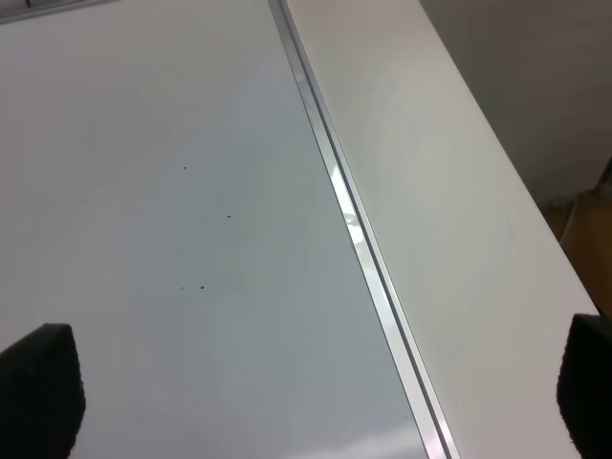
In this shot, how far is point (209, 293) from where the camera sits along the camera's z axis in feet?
1.346

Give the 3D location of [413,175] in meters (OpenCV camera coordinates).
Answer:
(0.086, -0.045, 0.475)

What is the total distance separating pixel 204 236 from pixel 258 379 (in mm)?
123

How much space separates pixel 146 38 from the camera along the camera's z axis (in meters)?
0.595

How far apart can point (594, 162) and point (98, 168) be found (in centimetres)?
102.2

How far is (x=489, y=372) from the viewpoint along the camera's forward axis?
1.216ft

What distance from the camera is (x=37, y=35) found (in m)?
0.602

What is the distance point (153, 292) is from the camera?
41.2 centimetres

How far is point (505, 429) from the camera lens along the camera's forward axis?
34.8cm

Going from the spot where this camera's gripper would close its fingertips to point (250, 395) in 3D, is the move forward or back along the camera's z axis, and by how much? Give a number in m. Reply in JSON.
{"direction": "forward", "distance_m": 0.244}

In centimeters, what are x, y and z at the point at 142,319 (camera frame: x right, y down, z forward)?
(-11.2, 6.1, 39.8)

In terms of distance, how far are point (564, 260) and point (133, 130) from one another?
36.6 cm

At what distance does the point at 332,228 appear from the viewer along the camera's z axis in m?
0.444

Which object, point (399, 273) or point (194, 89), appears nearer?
point (399, 273)

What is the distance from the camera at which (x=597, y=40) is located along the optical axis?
890mm

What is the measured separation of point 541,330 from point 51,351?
0.349m

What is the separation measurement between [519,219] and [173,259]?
0.262 meters

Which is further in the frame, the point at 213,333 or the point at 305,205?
the point at 305,205

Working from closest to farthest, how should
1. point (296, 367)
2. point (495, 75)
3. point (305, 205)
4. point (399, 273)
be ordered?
point (296, 367) < point (399, 273) < point (305, 205) < point (495, 75)

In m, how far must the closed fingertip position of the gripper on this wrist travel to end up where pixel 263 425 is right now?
0.250

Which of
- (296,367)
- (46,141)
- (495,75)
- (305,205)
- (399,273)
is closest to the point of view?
(296,367)

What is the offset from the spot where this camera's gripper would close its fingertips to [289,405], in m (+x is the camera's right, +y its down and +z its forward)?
(-0.014, 0.078, 0.239)

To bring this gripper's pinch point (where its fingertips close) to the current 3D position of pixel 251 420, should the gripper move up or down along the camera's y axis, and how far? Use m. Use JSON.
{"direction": "down", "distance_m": 0.085}

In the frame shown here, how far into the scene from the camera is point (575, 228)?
1.405 m

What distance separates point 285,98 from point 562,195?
0.931m

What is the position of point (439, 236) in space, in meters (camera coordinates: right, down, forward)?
(0.098, 0.005, 0.437)
